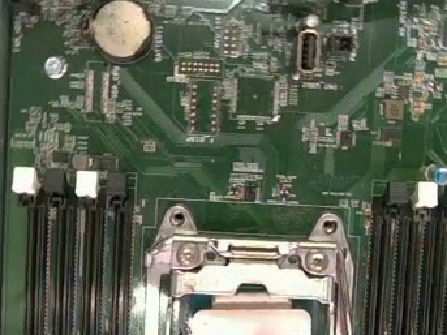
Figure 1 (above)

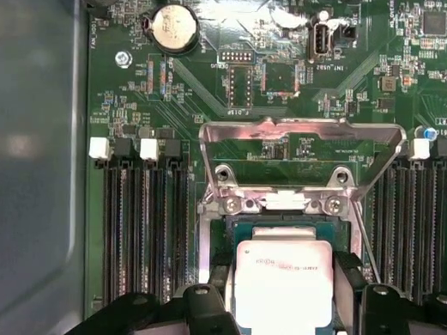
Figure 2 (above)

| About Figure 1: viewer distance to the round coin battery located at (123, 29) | 183 mm |
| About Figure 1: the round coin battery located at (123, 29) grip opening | 23 mm |
